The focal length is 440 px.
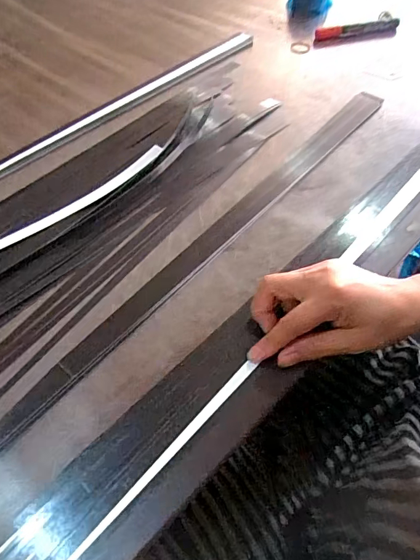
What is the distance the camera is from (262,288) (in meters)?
0.351

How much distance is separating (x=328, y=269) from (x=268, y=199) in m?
0.142

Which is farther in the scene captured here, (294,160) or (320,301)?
(294,160)

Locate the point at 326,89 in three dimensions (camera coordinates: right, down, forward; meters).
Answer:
(0.157, -0.257, 0.598)

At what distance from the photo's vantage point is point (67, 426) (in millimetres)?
329

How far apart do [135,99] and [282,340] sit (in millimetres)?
406

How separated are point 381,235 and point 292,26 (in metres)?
0.468

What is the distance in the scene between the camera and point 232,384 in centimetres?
34.4

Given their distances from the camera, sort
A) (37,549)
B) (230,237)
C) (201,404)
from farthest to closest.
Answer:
1. (230,237)
2. (201,404)
3. (37,549)

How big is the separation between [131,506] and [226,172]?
0.345 meters

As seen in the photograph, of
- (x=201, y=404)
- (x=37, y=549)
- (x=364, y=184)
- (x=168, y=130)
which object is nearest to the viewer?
(x=37, y=549)

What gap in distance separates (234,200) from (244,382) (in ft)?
0.672

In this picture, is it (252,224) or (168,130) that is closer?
(252,224)

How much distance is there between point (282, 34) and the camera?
0.696 meters

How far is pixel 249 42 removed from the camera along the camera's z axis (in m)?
0.676

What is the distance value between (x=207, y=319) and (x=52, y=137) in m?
0.313

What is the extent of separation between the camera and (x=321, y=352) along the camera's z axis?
0.343 metres

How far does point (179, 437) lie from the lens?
0.319 m

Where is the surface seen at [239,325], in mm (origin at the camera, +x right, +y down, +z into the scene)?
(25, 38, 376)

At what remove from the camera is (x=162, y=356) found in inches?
14.19

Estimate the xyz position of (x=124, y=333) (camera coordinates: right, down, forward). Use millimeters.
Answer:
(-72, 45, 373)

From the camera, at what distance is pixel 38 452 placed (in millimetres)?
318
